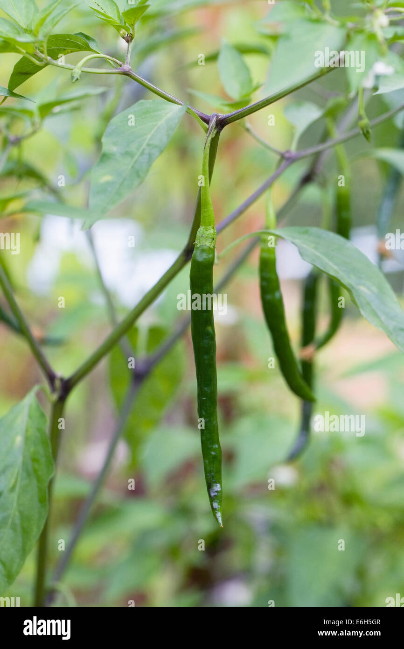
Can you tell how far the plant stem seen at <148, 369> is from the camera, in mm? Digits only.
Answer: 406
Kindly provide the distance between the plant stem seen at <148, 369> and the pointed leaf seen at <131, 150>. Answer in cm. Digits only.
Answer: 15.2
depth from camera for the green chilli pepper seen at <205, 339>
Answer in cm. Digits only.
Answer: 27.6
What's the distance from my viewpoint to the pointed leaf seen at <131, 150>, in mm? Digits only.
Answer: 274
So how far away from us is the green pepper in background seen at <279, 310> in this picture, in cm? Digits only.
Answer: 32.3
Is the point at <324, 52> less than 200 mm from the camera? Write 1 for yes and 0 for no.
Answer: 0
